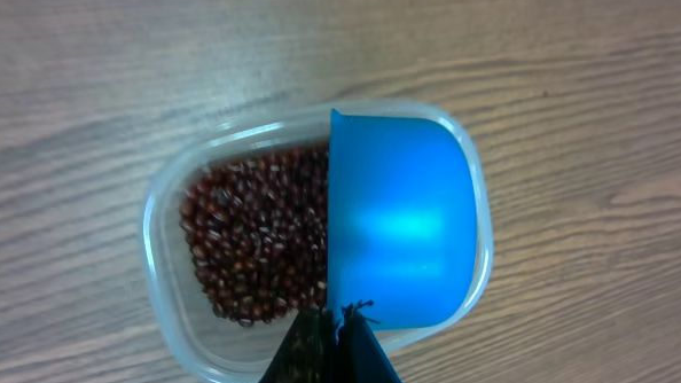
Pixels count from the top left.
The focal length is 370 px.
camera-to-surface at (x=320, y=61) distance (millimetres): 232
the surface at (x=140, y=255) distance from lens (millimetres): 211
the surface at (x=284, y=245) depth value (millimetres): 203
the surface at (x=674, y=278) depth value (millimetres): 323
